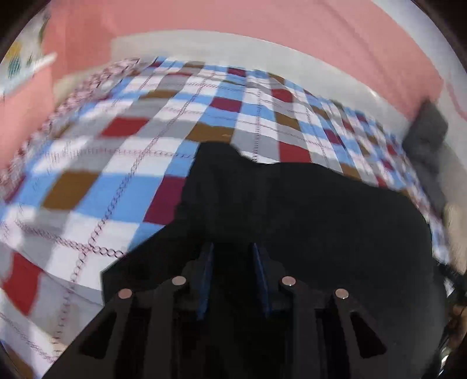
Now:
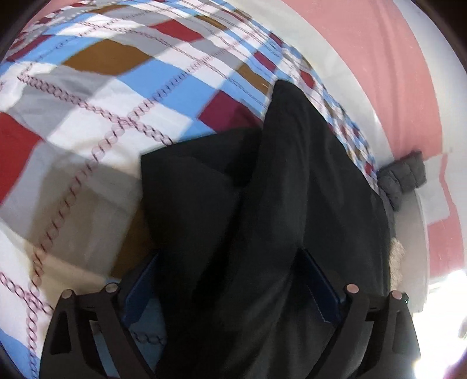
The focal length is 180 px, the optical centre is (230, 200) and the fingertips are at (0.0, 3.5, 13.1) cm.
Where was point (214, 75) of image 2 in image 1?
[159, 160]
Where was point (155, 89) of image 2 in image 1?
[106, 206]
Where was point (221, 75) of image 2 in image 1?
[167, 156]
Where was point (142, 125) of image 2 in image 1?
[98, 248]
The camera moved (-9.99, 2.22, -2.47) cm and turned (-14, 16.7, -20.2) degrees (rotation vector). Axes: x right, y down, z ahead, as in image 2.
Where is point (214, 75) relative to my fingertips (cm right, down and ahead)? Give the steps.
Same point in image 1: (159, 160)
Lens distortion: large, but it has little effect on this depth
Without the rotation = (159, 160) rotated by (14, -16.7, 20.2) degrees = (110, 57)
Shift in x = 110 - 214 = -104 px
Pixels from centre = 110 - 230 = -120 px
Depth = (focal length * move right - pixels from centre * move ahead) / shift = (180 * (-9.99) - (-120) * (-2.47)) / (-104) = (-1798.2 - 296.4) / (-104) = -2094.6 / (-104) = 20.1 cm
Right of the camera: about -2.2 cm
Down from the camera: about -17.1 cm
From the fingertips = (right, down, depth) - fingertips = (-2.2, -17.1, 20.1) - (0.0, 3.5, 13.1) = (-2.2, -20.6, 7.0) cm
If I closed now, would that point be between the fingertips? no
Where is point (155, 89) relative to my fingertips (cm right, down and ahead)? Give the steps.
Same point in image 1: (106, 206)
Lens distortion: too large to triangulate
Depth by eye: about 13.6 cm
Right of the camera: about -7.2 cm
Down from the camera: about -10.6 cm
From the fingertips = (right, down, depth) - fingertips = (-7.2, -10.6, 13.6) - (0.0, 3.5, 13.1) = (-7.2, -14.1, 0.5) cm
If I closed now, would that point be between the fingertips? no
